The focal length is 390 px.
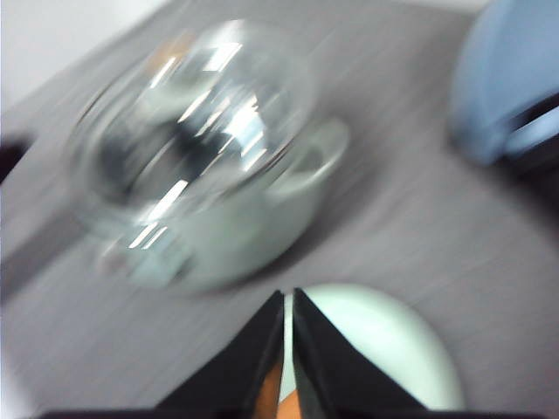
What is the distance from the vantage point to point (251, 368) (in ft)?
0.260

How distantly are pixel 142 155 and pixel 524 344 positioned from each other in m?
0.437

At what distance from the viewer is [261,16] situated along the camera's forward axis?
77.4cm

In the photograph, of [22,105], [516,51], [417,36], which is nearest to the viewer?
[516,51]

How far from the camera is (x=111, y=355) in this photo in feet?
1.302

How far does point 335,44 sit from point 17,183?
1.805 feet

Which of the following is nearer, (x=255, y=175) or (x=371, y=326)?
(x=255, y=175)

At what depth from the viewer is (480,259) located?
0.388m

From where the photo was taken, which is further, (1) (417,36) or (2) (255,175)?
(1) (417,36)

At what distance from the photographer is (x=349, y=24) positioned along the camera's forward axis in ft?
2.298

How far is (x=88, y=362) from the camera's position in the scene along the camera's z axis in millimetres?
396

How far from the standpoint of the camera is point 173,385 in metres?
0.368

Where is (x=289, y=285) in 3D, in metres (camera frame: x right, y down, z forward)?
(0.003, 0.080, 0.410)

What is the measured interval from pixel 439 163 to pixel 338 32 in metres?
0.349

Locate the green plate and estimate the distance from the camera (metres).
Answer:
(384, 348), 0.347 metres

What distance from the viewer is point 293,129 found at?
1.150 ft

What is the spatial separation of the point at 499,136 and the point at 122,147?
411 millimetres

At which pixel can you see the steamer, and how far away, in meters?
[205,149], 0.500 meters

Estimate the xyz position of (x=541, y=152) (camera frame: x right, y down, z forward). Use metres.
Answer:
(0.273, -0.060, 0.426)
